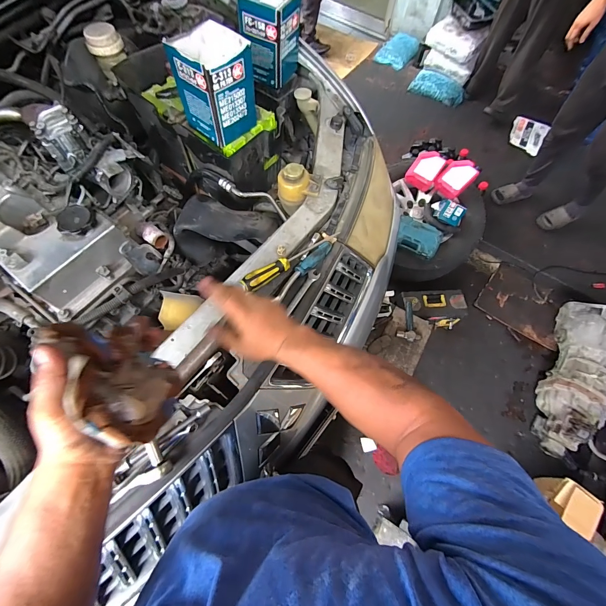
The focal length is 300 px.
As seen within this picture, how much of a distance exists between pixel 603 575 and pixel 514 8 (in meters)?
2.684

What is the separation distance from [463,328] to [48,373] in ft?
6.517

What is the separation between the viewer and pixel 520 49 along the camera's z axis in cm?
188.3

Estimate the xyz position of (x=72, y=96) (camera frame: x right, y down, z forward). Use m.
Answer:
(-0.607, -0.544, 0.794)

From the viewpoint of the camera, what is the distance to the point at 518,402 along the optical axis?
165.5 centimetres

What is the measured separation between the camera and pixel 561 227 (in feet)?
6.085

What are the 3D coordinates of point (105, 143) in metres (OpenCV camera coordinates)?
(-0.410, -0.330, 0.626)

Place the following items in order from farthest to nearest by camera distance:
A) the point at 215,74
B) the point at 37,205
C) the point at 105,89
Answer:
1. the point at 105,89
2. the point at 37,205
3. the point at 215,74

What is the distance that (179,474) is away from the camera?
1.620ft

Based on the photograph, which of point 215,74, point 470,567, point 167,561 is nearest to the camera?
point 470,567

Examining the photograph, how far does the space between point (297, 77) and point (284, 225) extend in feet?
1.533

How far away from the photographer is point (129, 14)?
80.2 centimetres

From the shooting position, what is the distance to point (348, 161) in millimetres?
764

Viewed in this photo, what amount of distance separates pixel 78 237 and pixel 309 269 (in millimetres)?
431

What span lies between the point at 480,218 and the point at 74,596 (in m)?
1.981

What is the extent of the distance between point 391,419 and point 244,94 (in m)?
0.651

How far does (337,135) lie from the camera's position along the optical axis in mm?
741

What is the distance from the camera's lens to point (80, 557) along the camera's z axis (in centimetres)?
27.3

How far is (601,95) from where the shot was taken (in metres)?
1.378

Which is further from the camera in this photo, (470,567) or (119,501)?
(119,501)

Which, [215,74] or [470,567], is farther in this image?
[215,74]

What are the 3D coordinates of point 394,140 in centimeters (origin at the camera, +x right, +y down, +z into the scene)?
(66.8, -118.0, 219.8)
